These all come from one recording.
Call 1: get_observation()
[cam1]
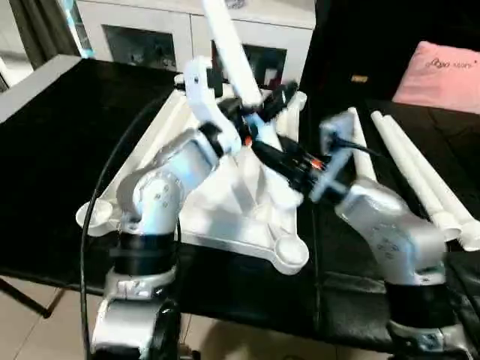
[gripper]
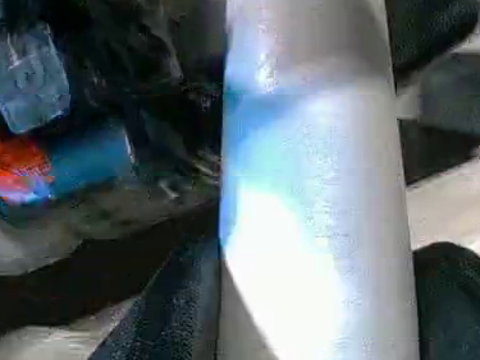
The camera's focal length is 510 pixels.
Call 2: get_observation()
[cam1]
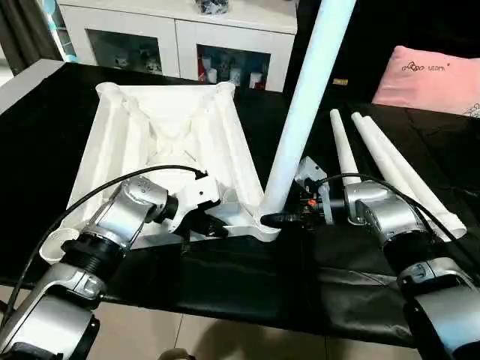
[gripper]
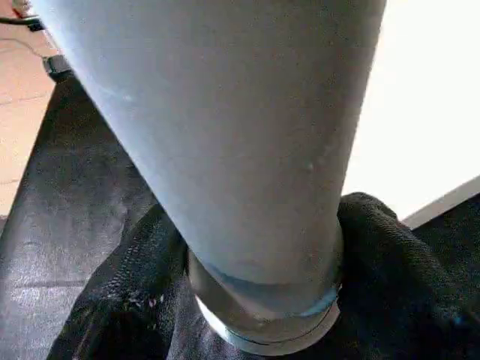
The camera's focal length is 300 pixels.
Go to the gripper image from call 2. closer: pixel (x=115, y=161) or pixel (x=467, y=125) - pixel (x=467, y=125)
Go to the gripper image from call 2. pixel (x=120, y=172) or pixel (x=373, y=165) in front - pixel (x=373, y=165)
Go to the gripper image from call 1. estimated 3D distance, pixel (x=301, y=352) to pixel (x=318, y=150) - 36 millimeters
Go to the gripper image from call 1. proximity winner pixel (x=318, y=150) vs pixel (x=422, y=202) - pixel (x=318, y=150)
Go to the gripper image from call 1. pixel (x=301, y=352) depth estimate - 78 millimeters
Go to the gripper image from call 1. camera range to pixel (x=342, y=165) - 90 millimeters
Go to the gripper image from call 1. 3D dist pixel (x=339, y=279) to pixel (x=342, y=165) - 21 millimeters
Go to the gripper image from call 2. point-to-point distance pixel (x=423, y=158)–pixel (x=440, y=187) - 20 millimeters
